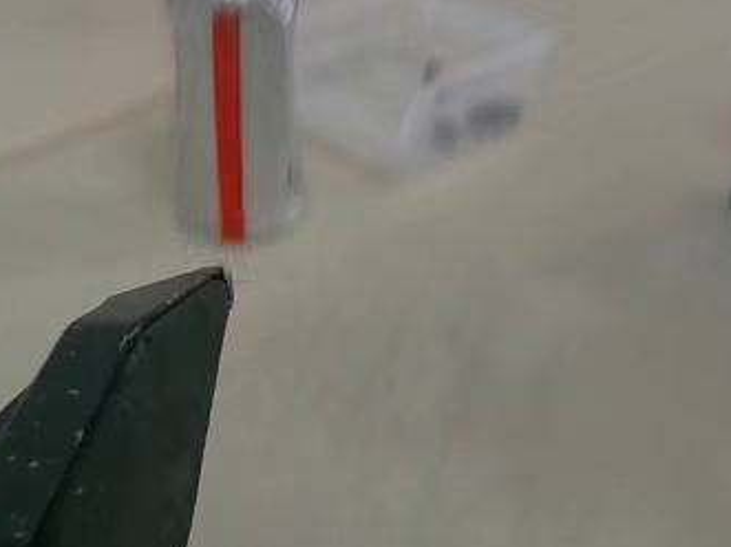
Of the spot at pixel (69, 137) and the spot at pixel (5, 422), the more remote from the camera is the spot at pixel (69, 137).
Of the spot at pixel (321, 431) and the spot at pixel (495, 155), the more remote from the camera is the spot at pixel (495, 155).
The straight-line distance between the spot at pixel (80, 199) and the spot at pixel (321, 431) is 0.154 meters.
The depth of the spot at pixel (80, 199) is 0.343 meters.
